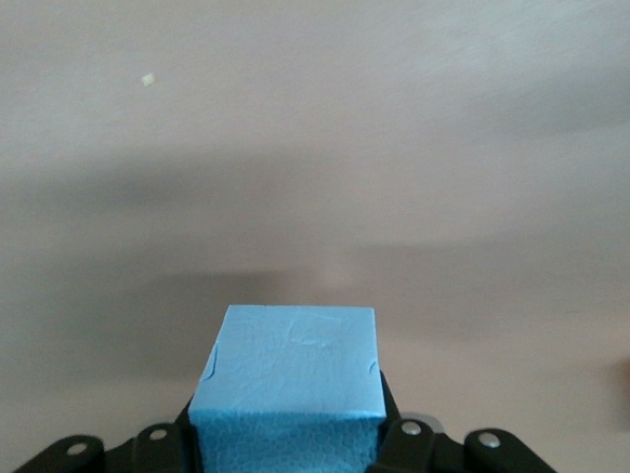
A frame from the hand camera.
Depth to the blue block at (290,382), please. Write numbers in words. One hundred twenty-seven millimetres.
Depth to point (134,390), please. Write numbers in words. Three hundred two millimetres.
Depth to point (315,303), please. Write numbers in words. Two hundred seventy-eight millimetres.
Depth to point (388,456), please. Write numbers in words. Ninety-nine millimetres.
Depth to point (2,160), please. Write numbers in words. Two hundred fifty-three millimetres.
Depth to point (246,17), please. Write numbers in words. Two hundred twenty-seven millimetres.
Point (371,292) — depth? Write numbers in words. Two hundred seventy-three millimetres.
